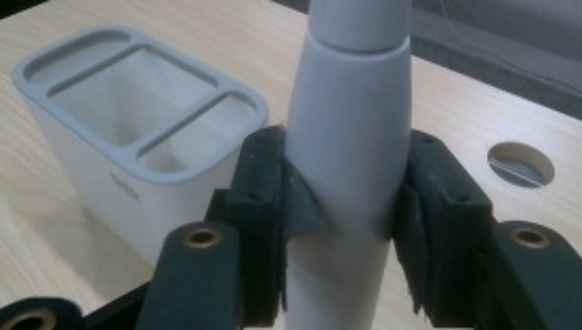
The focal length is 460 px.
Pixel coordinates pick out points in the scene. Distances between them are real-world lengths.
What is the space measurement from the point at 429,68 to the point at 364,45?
15.91 inches

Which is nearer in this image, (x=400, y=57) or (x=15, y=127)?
(x=400, y=57)

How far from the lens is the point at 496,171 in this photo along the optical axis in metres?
0.36

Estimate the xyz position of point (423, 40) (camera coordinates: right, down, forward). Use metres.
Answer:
(0.507, -0.474, 1.710)

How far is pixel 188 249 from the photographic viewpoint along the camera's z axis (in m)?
0.07

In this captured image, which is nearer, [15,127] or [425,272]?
[425,272]

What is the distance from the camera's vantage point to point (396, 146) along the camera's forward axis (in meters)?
0.08

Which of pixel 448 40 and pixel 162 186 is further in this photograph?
pixel 448 40

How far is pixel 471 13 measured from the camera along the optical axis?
6.056ft

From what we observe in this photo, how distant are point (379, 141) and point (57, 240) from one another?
0.971 ft

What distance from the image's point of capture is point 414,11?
6.095ft

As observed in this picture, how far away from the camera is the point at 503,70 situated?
62.05 inches

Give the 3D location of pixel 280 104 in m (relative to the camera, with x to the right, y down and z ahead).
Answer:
(-0.009, -0.056, 0.412)

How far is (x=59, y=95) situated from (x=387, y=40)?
231mm

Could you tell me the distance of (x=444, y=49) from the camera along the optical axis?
166.5 cm

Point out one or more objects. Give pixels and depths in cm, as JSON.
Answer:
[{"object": "holder", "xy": [137, 120], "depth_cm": 33.1}, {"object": "toothbrush", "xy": [347, 122], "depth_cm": 7.9}]

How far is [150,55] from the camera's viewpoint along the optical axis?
0.28m

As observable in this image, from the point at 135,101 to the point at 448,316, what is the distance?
0.28 metres
